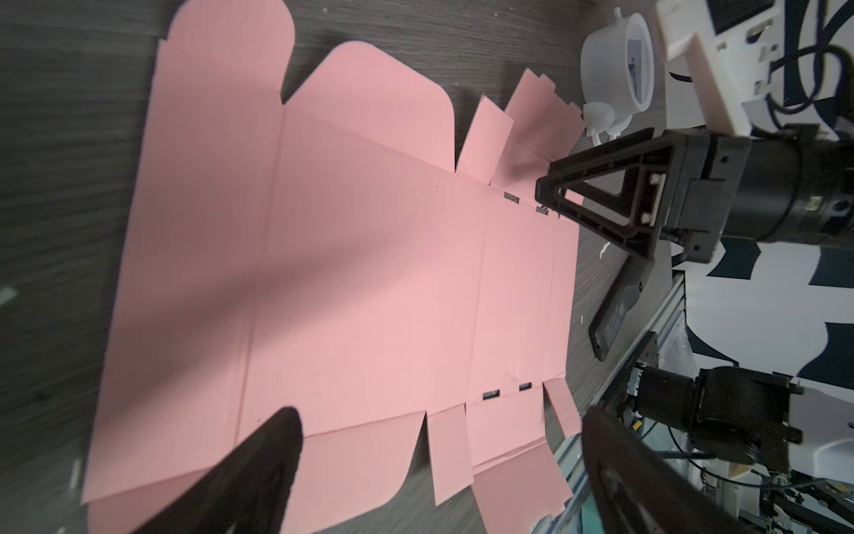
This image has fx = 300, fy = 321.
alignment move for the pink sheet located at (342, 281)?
Left 47 millimeters / up 8 millimeters
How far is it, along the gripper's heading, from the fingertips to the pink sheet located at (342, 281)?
70 millimeters
